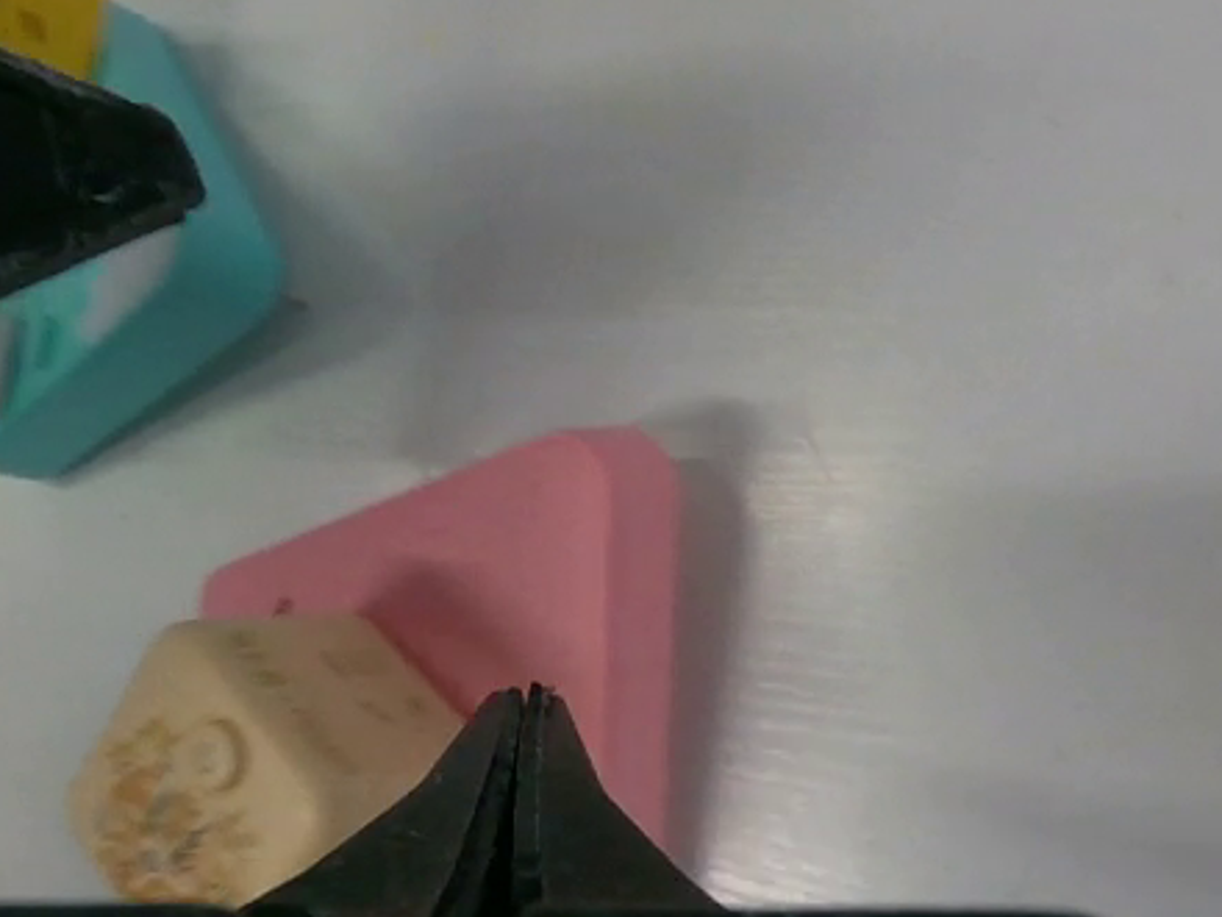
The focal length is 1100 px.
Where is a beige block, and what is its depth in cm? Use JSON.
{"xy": [259, 737], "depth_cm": 19.5}
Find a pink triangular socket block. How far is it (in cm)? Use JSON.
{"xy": [526, 565], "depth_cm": 23.1}
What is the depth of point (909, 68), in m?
0.243
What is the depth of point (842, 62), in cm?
25.0
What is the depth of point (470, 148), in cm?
29.5
